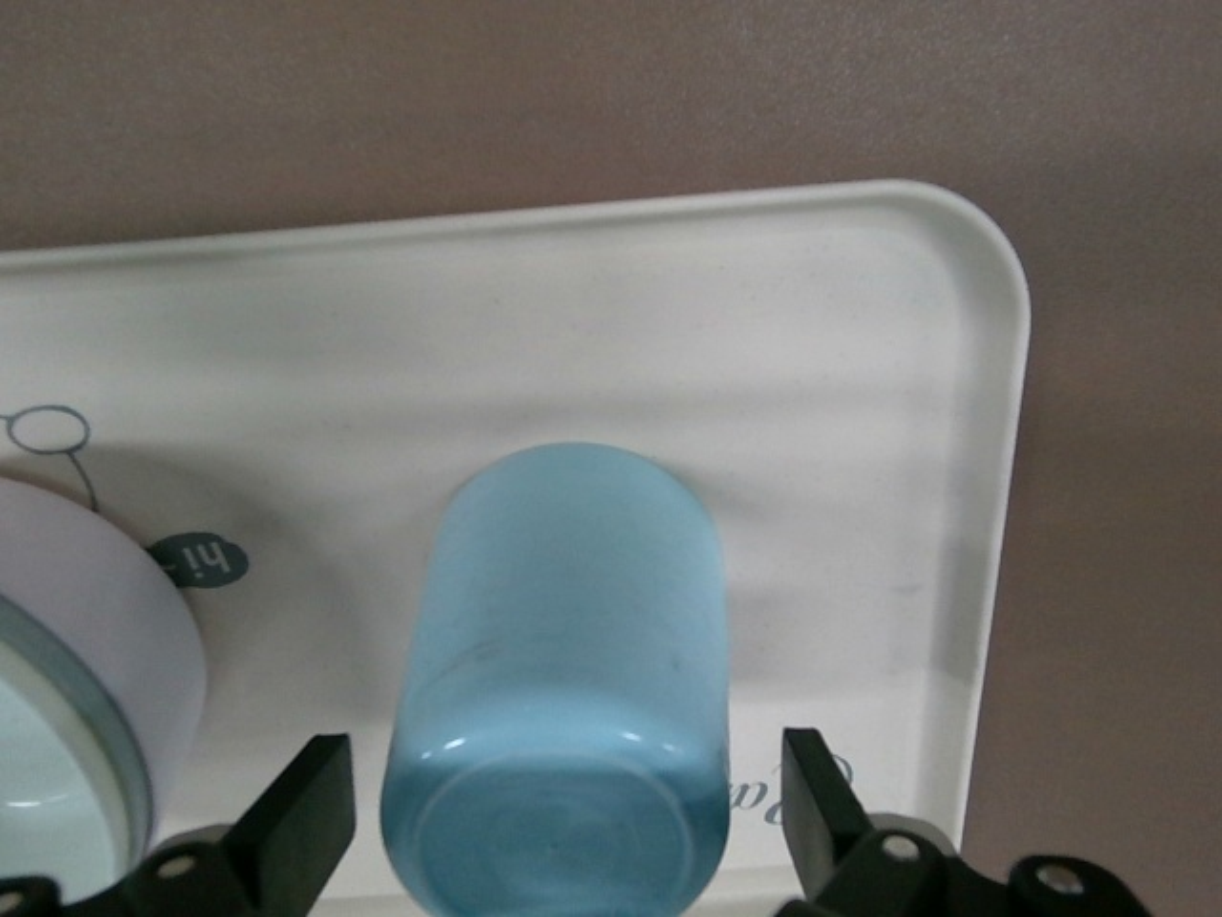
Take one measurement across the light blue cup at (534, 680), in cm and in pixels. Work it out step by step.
True size ~ 5.6 cm
Edge pixels: (405, 680), (726, 680)
Size in pixels = 726 - 405 = 321 px
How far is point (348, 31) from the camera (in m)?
0.145
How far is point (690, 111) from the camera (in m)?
0.152
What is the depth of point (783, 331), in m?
0.168
